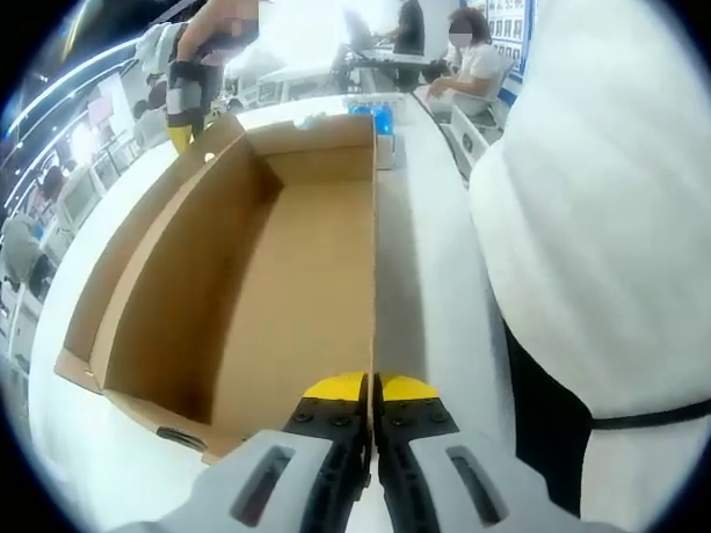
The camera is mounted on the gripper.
Tell me the distance between the camera and pixel (156,258). Give it in centimetres. Roughly is fine.
Answer:
13 centimetres
Pixel (266,92) is how far from pixel (305,432)? Give it in centimetres. Roughly is fine.
Answer:
258 centimetres
Is pixel (266,92) at less than 90 centimetres from the camera? Reply YES or NO.
Answer:
NO
Is pixel (254,89) set back farther from the camera than pixel (349,340)? Reply YES or NO.
Answer:
YES
How far are pixel (349,340) and pixel (456,374) from each other? Give it in centimetres. Roughly is fine.
Answer:
8 centimetres
I want to know how far pixel (456,374) is from the camera. Give it in centimetres. Roughly is fine.
Answer:
15 centimetres
